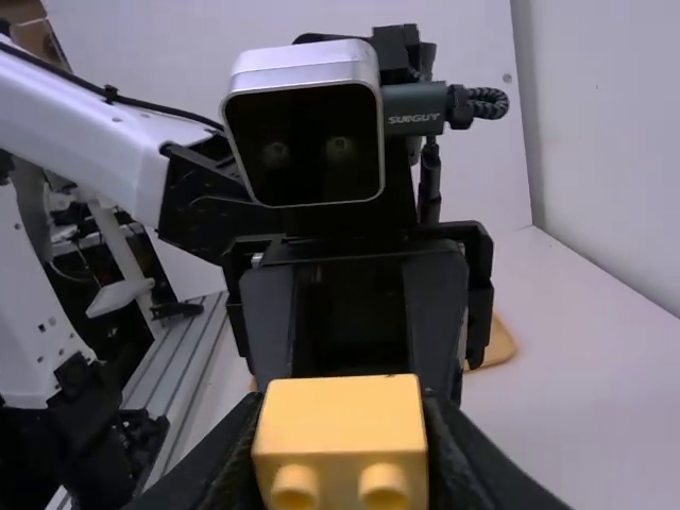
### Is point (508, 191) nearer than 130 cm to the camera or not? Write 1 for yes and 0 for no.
1

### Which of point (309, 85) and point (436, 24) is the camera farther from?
point (436, 24)

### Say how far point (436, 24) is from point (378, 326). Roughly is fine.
73 cm

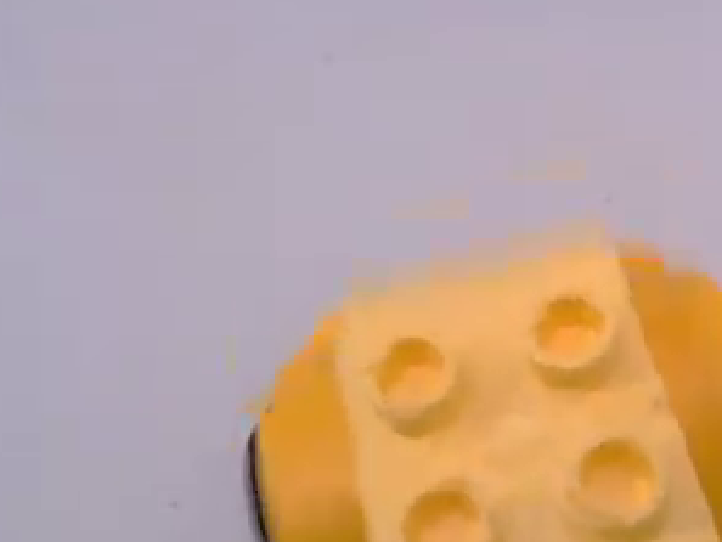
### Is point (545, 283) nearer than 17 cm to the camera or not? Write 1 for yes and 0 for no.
1

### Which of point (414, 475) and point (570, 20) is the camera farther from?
point (570, 20)

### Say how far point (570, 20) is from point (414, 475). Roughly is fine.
11 cm

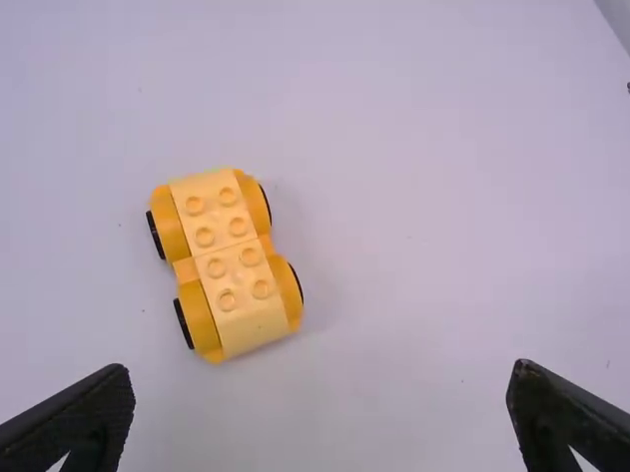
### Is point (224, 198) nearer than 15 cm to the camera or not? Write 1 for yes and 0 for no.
0

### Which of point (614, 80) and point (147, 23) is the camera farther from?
point (614, 80)

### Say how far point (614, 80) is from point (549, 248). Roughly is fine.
20 cm

